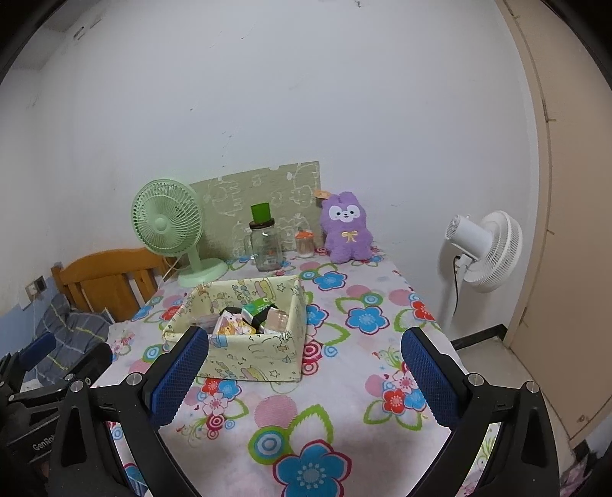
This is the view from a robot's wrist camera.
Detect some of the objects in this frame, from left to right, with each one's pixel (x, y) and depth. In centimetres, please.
- green desk fan: [167, 215]; 49.8 cm
- green patterned board: [227, 201]; 71.3 cm
- yellow fabric storage box: [262, 357]; 28.1 cm
- glass jar: [263, 244]; 62.9 cm
- glass jar: [304, 239]; 67.4 cm
- purple plush toy: [342, 218]; 63.8 cm
- white fan: [491, 248]; 56.2 cm

